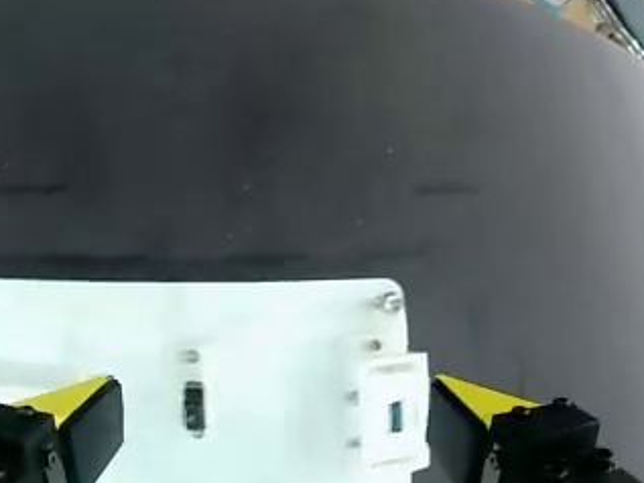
Question: Compared with the spot at pixel [512, 141], is the spot at [194, 406] farther from the camera? (yes/no)
Answer: no

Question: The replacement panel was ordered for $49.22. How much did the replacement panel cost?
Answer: $49.22

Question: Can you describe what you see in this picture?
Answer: I see a white board with rounded corners and small fittings on a dark surface, with black and yellow gripper fingers at the lower left and lower right.

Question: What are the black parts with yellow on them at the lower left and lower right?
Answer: They look like the fingers of my gripper.

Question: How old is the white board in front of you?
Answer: I can't tell its age from the photo.

